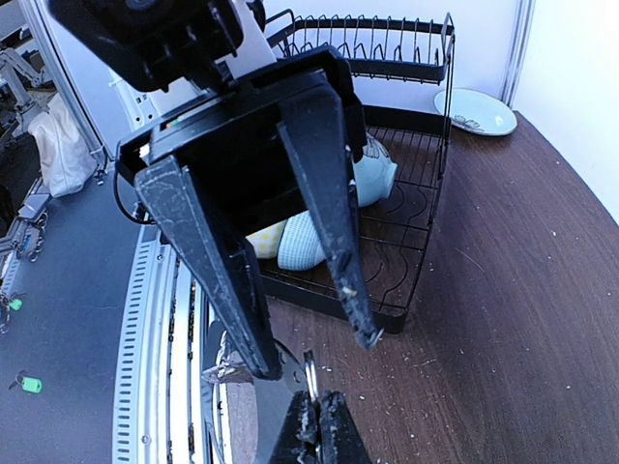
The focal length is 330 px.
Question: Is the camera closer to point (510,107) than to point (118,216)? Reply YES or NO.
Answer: NO

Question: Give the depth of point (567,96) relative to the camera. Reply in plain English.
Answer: Roughly 0.501 m from the viewpoint.

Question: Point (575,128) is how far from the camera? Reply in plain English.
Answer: Point (575,128) sits about 0.501 m away.

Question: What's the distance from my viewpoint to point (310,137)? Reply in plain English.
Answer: Estimated at 0.100 m.

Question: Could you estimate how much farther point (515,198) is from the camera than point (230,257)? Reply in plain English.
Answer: Point (515,198) is farther by 0.380 m.

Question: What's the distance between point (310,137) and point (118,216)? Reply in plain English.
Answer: It comes to 0.582 m.

